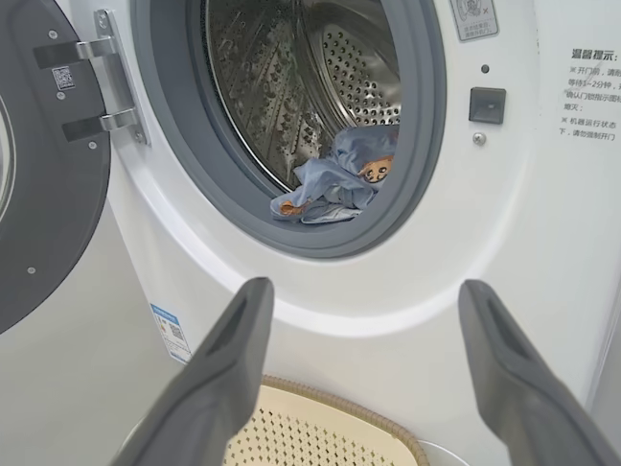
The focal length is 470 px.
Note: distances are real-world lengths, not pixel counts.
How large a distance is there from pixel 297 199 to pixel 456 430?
26.8 cm

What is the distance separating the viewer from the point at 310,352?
50.6 centimetres

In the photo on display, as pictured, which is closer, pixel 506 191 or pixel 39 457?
pixel 506 191

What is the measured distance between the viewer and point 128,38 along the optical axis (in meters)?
0.489

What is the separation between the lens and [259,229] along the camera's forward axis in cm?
50.1

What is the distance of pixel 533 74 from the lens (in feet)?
0.861

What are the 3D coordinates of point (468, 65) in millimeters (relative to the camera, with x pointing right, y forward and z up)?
(97, 288, 104)

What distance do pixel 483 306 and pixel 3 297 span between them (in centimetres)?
57.1

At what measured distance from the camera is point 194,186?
0.536m

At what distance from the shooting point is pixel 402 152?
0.343 metres

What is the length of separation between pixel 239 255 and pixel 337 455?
0.257m

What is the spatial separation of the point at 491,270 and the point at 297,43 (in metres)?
0.580

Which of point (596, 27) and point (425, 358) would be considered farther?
point (425, 358)

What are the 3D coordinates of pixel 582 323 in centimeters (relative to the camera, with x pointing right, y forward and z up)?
(17.8, 29.2, -5.9)

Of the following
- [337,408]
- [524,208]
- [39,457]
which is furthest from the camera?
[39,457]

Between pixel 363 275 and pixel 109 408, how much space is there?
20.07 inches

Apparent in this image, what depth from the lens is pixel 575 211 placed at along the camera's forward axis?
26.5 cm

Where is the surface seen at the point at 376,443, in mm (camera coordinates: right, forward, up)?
(67, 479, -220)

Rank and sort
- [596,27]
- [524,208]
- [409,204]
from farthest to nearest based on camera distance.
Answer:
[409,204] > [524,208] > [596,27]

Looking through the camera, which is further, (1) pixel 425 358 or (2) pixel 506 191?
(1) pixel 425 358

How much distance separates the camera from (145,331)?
87.6 cm

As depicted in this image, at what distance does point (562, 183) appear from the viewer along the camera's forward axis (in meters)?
0.264

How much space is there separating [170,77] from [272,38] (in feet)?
0.965
